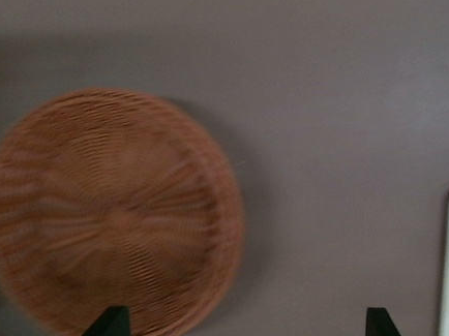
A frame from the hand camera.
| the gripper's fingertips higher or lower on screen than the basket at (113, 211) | Lower. |
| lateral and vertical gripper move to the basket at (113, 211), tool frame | Left 18.7 centimetres / down 3.2 centimetres. |
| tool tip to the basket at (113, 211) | 36.8 centimetres. |
